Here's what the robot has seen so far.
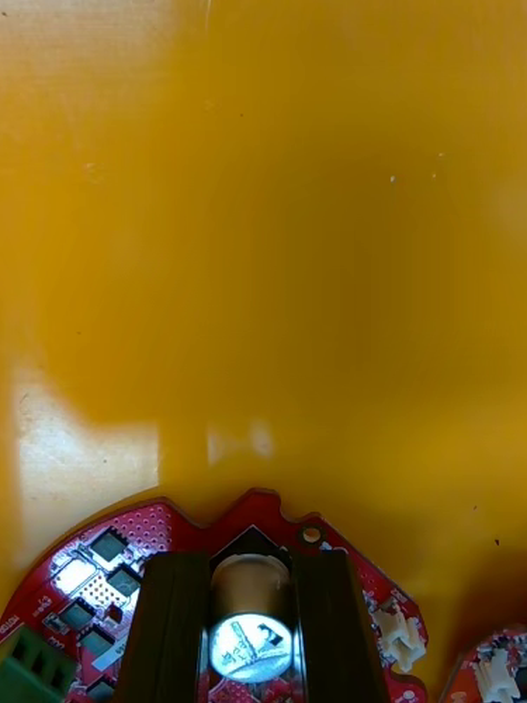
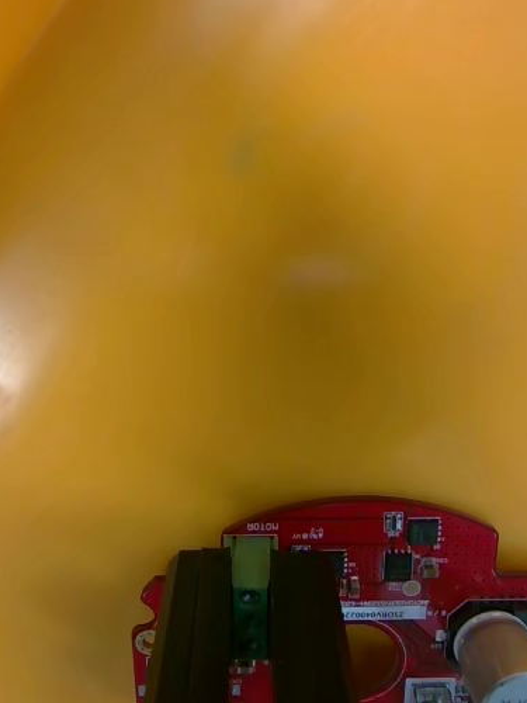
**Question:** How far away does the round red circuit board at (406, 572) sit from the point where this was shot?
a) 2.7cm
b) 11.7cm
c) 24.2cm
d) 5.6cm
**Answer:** b

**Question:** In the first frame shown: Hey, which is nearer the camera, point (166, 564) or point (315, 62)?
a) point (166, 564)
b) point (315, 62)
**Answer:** b

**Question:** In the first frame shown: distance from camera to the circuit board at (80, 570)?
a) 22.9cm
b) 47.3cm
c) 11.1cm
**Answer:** c

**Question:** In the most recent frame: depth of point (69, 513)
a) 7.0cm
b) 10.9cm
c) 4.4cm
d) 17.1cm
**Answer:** b

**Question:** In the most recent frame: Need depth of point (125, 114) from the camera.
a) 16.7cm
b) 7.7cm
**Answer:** b

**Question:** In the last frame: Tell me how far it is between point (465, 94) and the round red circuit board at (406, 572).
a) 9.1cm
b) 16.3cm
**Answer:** a

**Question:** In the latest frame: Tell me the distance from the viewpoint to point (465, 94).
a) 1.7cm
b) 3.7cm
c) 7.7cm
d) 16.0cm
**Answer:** c

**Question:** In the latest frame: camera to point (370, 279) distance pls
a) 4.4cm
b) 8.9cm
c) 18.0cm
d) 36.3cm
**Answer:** b

